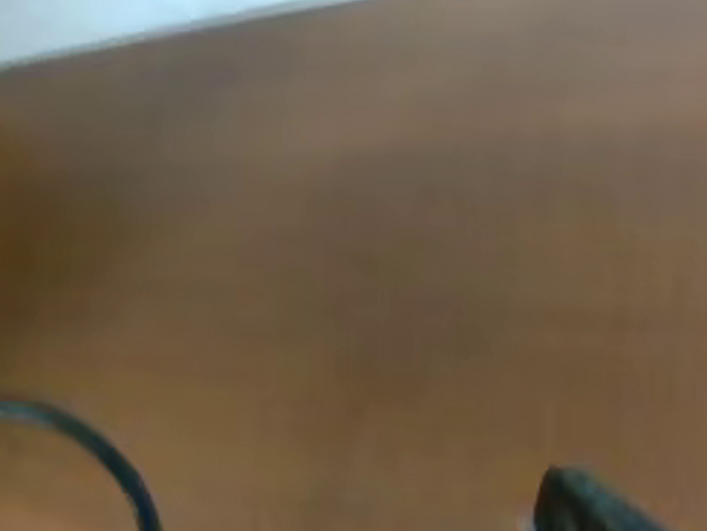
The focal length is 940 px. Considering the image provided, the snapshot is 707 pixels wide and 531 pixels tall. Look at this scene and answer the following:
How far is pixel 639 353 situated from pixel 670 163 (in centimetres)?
10.7

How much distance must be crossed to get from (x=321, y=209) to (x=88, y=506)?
240 mm

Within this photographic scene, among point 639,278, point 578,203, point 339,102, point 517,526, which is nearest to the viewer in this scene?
point 517,526

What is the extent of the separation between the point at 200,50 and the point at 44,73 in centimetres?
23.4

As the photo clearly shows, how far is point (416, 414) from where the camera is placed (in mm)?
503

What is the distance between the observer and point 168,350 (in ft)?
2.05

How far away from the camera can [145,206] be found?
721 millimetres

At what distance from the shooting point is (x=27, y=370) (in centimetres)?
69.2

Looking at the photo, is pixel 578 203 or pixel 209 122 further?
pixel 209 122

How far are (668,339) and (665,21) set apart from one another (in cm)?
19.9

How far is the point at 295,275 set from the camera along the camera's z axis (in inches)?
23.54

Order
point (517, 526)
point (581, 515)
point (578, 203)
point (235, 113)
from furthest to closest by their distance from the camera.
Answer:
point (235, 113) > point (578, 203) > point (517, 526) > point (581, 515)

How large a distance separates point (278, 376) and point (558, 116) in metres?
0.22

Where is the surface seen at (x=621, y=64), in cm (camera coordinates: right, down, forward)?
(15.1, -11.6, 55.0)

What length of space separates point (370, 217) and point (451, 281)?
0.08 m

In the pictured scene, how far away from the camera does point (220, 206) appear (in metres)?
0.67

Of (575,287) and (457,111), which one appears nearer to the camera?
(575,287)

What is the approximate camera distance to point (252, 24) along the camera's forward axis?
77.4 cm

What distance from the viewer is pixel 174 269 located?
66.3 cm

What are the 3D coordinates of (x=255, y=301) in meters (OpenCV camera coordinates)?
(-0.065, 0.022, 0.604)

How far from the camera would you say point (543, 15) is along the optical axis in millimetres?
603

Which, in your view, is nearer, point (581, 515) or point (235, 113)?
point (581, 515)

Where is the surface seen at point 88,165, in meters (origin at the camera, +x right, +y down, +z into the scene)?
(-0.233, -0.087, 0.796)
